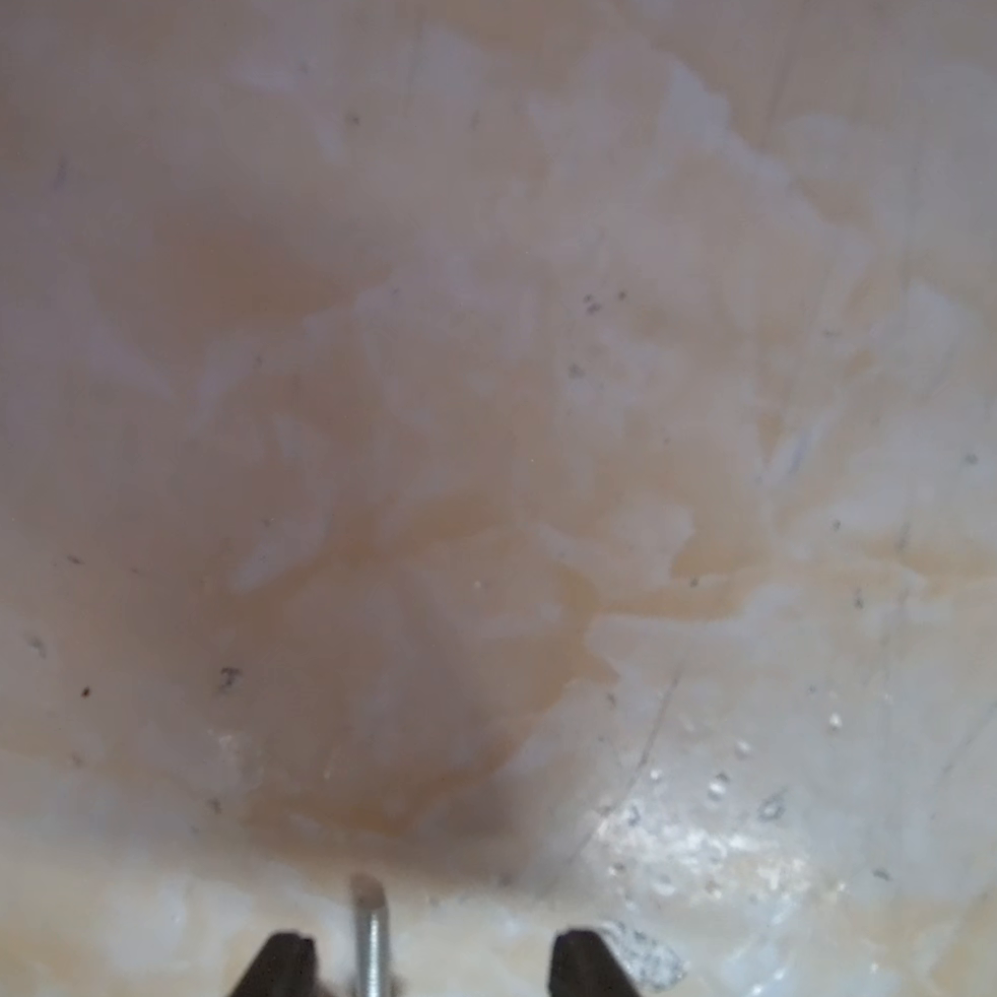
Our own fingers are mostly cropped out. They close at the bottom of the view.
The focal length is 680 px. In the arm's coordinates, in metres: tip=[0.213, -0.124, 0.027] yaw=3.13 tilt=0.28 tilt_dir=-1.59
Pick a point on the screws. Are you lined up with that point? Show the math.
Screws: at (373, 972)
Where the gripper would land: (424, 877)
Offset right in the image ≈ -0.009 m
Offset up in the image ≈ -0.018 m
Image right, in the arm's axes = (cos(yaw), sin(yaw)) = (cos(3.13), sin(3.13)) = (-1.000, 0.012)
Image up, in the arm's axes = (-sin(yaw), cos(yaw)) = (-0.012, -1.000)
Move = offset right * image right + offset up * image up = -0.009 * (-1.000, 0.012) + (-0.018) * (-0.012, -1.000) = (0.009, 0.018) m
Target = tip + move = (0.213, -0.124) + (0.009, 0.018) = (0.222, -0.106) m
Length of the move = sqrt(0.009^2 + 0.018^2) = 0.02012 m
Lined up (within 0.02 m)? 0.02012 >= 0.02, so no
